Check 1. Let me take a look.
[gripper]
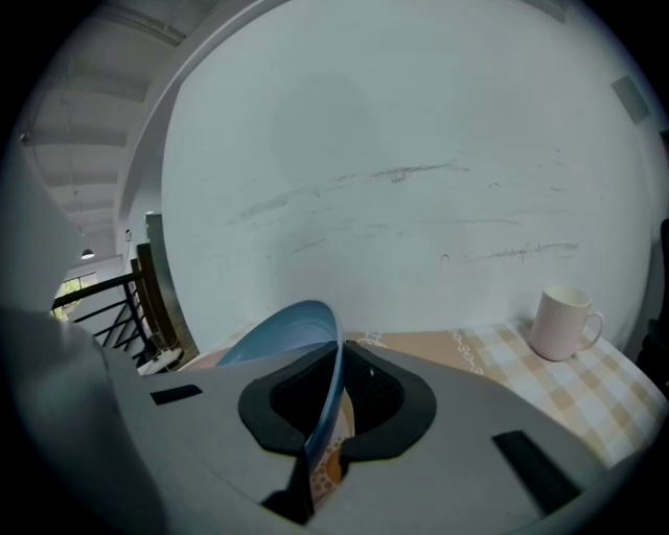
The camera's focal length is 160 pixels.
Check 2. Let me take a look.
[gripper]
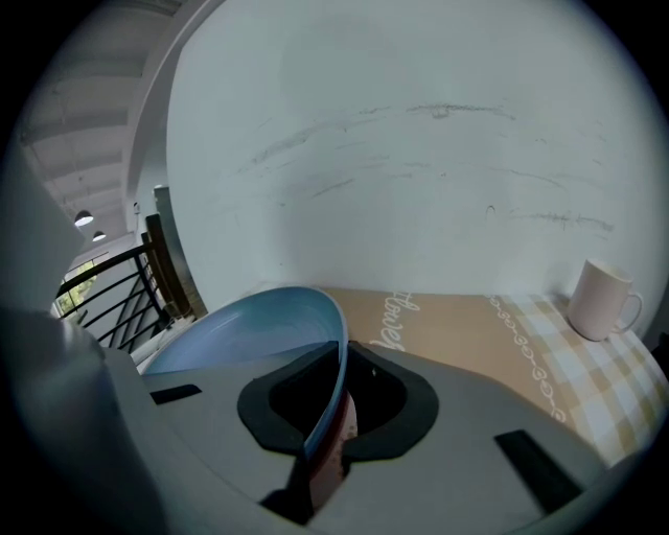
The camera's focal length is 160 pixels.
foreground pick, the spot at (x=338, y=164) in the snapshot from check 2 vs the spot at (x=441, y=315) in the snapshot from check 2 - The spot at (x=441, y=315) in the snapshot from check 2.
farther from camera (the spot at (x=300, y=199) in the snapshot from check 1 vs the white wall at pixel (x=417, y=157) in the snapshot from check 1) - The spot at (x=300, y=199) in the snapshot from check 1.
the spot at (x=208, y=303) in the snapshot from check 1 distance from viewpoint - 463 mm.
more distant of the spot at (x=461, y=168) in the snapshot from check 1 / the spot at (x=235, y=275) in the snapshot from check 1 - The spot at (x=235, y=275) in the snapshot from check 1.
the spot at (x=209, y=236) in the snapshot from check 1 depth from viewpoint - 393 mm.
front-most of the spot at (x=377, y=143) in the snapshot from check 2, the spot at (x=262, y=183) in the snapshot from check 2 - The spot at (x=377, y=143) in the snapshot from check 2.
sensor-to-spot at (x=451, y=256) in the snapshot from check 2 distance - 215 mm.
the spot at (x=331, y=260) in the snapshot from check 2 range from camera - 295 mm.
